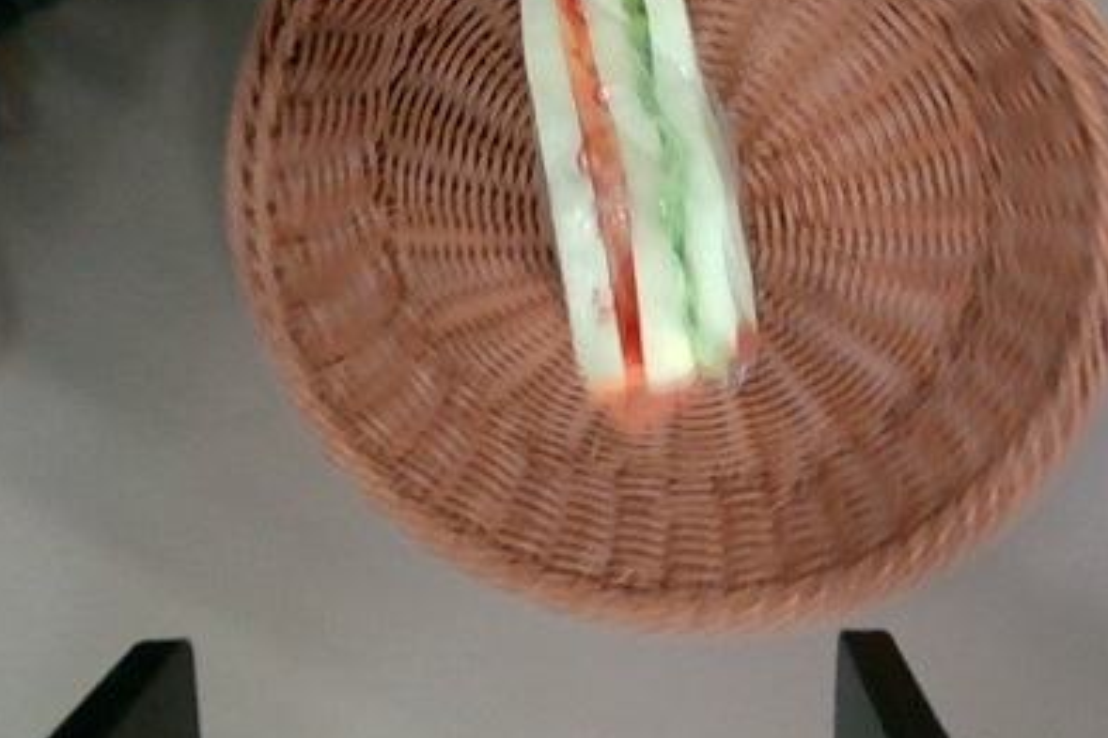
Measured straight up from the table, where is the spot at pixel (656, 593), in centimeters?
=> 5.1 cm
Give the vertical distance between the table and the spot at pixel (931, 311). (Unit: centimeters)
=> 1.6 cm
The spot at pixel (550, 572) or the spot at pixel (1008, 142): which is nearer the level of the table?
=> The spot at pixel (1008, 142)
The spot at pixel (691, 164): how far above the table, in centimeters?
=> 9.0 cm
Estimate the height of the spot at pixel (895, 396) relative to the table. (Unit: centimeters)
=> 1.6 cm
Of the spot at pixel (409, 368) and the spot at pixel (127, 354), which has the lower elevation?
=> The spot at pixel (127, 354)
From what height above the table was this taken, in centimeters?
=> 38.1 cm
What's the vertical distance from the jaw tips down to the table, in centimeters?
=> 25.1 cm
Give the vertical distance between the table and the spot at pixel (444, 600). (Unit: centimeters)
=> 0.0 cm
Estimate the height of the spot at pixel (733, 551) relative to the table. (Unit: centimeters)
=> 3.8 cm
